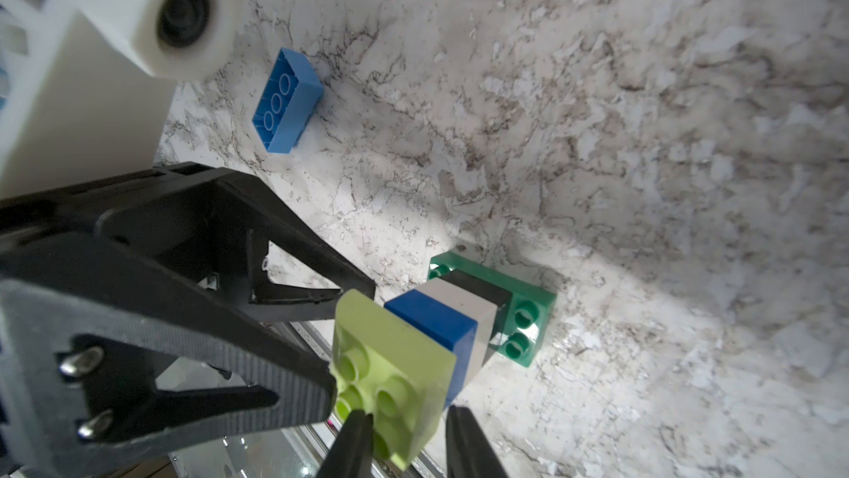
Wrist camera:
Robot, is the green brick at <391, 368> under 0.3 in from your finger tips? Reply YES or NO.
NO
